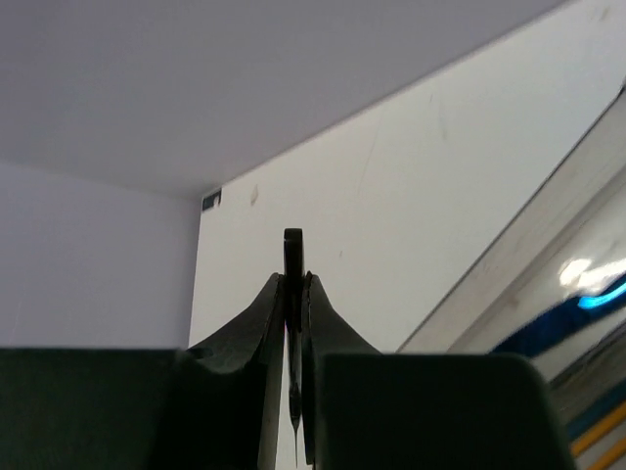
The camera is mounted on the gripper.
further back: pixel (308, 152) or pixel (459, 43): Pixel (308, 152).
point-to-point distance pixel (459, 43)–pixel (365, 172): 156 mm.
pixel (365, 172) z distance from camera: 434 mm.
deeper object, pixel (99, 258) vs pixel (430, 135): Pixel (99, 258).
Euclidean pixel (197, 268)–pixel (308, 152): 446 mm.
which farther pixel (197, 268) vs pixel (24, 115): Pixel (197, 268).
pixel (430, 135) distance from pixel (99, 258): 711 mm.
